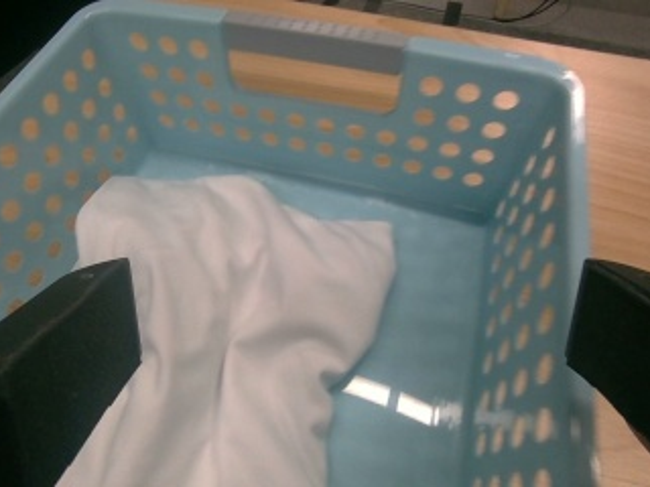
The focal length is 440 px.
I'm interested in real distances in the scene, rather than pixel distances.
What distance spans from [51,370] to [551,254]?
0.446 feet

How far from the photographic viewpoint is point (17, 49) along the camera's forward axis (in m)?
1.091

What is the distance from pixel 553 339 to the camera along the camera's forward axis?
11.3 centimetres

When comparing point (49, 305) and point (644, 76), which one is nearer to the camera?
point (49, 305)

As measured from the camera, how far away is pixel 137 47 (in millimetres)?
201

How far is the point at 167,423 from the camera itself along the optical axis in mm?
157

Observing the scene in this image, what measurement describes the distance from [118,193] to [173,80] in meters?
0.063

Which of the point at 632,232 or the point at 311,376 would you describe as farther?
the point at 632,232

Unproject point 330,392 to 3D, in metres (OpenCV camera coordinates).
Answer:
(0.002, 0.062, 0.184)

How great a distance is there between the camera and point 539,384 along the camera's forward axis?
0.416 feet

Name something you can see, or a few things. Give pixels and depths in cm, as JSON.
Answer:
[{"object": "white cloth", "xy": [220, 335], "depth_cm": 17.3}]

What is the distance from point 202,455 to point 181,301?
0.057 meters

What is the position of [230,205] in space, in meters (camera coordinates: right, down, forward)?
(-0.043, -0.017, 0.198)

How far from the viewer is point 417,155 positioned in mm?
210

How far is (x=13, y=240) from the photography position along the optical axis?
6.88 inches

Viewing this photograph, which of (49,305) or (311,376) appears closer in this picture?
(49,305)

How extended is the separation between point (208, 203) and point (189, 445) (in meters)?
0.098

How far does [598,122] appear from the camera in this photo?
0.866 ft
